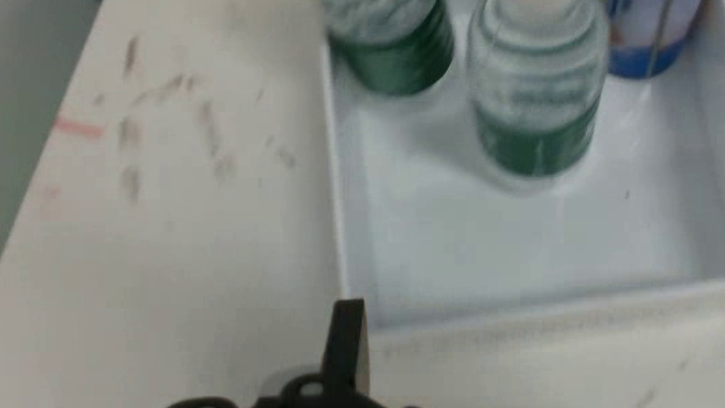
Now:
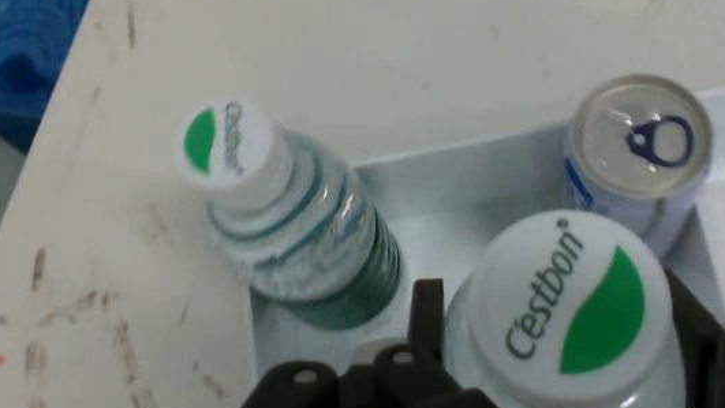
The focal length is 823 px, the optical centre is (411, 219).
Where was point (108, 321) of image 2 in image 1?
[193, 101]
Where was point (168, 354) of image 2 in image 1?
[246, 129]
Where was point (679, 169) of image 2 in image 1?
out of view
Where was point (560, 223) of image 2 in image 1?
out of view
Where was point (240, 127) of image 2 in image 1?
out of view
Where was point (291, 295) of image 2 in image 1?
[361, 36]
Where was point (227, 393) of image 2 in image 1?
[299, 163]
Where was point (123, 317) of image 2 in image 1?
[206, 97]
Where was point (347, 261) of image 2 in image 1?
[413, 3]
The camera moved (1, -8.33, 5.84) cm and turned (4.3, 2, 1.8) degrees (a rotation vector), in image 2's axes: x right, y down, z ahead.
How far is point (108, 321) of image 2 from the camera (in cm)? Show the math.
Same point in image 1: (193, 101)
Lens distortion: small
Without the rotation = (193, 101) rotated by (-4.3, -2, -1.8) degrees = (161, 170)
Shift in y = 170 - 321 = -151 px
Pixels from centre = 170 - 219 = -49 px
Depth = (focal length * move down - pixels from centre * move ahead) / shift = (823 * (-8.33) - (-49) * 5.84) / (-151) = (-6855.59 - (-286.16)) / (-151) = -6569.43 / (-151) = 43.5 cm
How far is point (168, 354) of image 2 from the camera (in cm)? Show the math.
Same point in image 1: (246, 129)
Lens distortion: small
Without the rotation = (246, 129) rotated by (-4.3, -2, -1.8) degrees = (215, 196)
Shift in y = 196 - 354 = -158 px
Pixels from centre = 196 - 219 = -23 px
Depth = (focal length * move down - pixels from centre * move ahead) / shift = (823 * (-8.33) - (-23) * 5.84) / (-158) = (-6855.59 - (-134.32)) / (-158) = -6721.27 / (-158) = 42.5 cm
